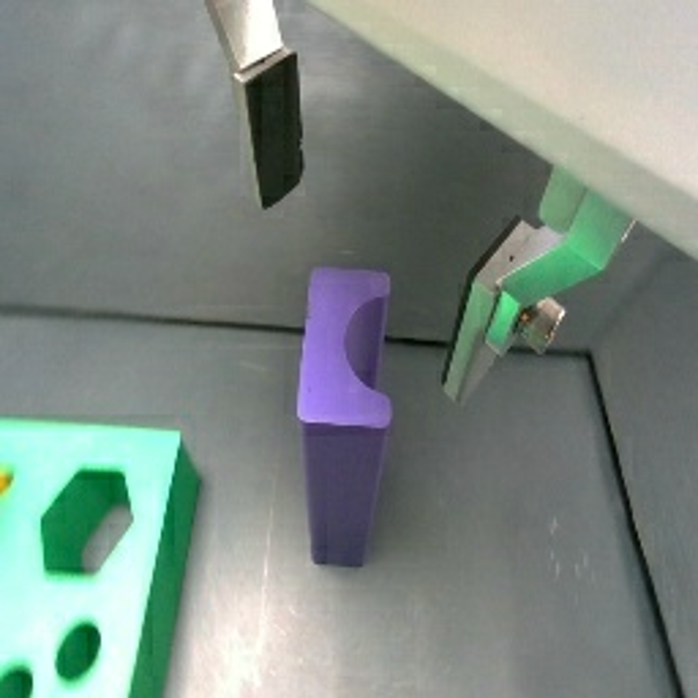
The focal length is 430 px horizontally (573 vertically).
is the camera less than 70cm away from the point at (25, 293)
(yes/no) Yes
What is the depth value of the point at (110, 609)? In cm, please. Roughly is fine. 22cm
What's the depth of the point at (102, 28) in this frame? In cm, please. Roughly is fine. 32cm
